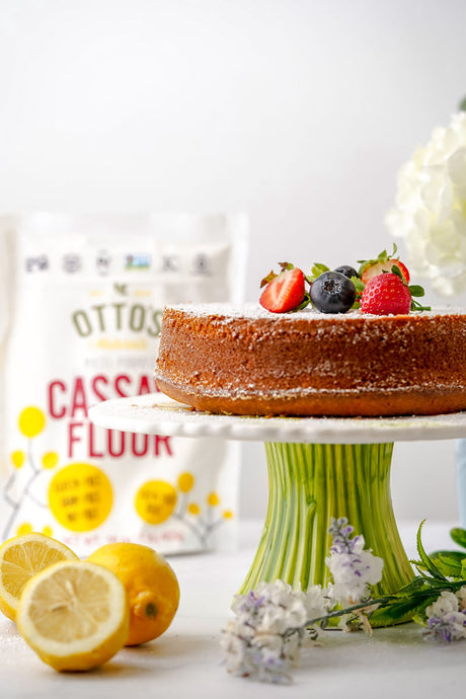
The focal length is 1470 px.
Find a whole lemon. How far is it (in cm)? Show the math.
Position in the image: (142, 587)
Endpoints: (122, 543), (162, 632)
Apparent size = √((162 − 122)² + (632 − 543)²) = 98 px
Physical size ≈ 5.1 cm
Depth = focal length × physical size / apparent size = 1470 × 5.1 / 98 = 76.5 cm
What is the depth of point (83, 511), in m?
1.049
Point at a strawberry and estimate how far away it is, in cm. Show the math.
Position in the image: (382, 266)
Endpoints: (359, 270), (404, 264)
Apparent size = √((404 − 359)² + (270 − 264)²) = 45 px
Physical size ≈ 2.7 cm
Depth = focal length × physical size / apparent size = 1470 × 2.7 / 45 = 88.2 cm
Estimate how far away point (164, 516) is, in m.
1.063
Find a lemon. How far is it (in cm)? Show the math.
Position in the image: (74, 615)
Endpoints: (19, 601), (128, 628)
Apparent size = √((128 − 19)² + (628 − 601)²) = 112 px
Physical size ≈ 5.5 cm
Depth = focal length × physical size / apparent size = 1470 × 5.5 / 112 = 72.2 cm
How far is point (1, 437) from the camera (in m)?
1.053
